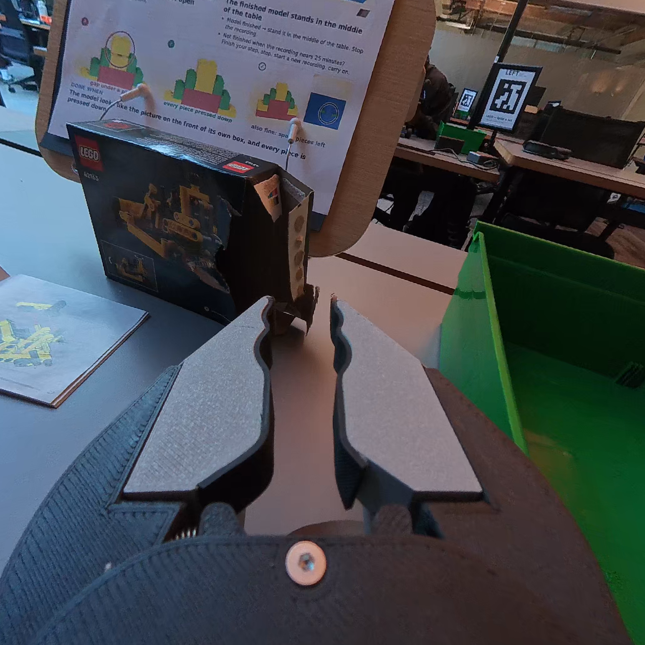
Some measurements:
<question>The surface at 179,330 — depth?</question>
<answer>26.1 centimetres</answer>
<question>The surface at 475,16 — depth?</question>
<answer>526.3 centimetres</answer>
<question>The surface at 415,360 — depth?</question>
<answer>9.9 centimetres</answer>
